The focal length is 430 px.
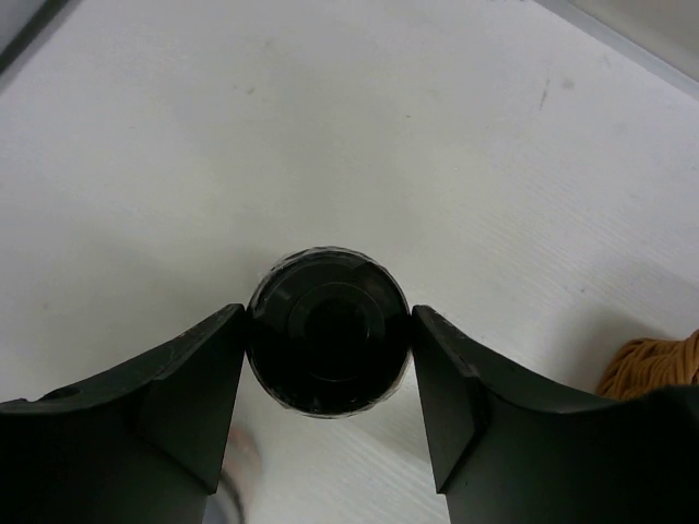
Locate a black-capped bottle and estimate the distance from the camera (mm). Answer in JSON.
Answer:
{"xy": [328, 349], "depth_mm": 136}

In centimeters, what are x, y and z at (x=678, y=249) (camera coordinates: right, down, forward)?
(22.7, -1.2, 28.3)

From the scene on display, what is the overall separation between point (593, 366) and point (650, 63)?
228 mm

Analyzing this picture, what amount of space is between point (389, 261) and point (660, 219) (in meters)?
0.190

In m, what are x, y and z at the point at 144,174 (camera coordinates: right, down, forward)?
(-0.121, -0.058, 0.260)

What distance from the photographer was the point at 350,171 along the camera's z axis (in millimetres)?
271

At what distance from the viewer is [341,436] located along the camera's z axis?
0.800 feet

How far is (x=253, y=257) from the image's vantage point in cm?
25.7

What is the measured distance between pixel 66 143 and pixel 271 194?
0.130 meters

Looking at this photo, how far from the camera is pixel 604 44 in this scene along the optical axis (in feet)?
1.011

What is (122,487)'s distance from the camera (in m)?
0.070

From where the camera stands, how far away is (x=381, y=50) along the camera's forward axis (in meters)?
0.288

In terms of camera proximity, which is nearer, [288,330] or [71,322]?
[288,330]

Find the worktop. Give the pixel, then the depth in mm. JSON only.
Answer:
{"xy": [328, 131], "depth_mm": 275}

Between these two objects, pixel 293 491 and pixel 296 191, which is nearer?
pixel 293 491

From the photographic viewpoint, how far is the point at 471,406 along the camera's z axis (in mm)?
81

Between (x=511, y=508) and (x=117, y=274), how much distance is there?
0.796 feet

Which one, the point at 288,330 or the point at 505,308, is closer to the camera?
the point at 288,330

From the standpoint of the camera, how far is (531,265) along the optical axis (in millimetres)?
271
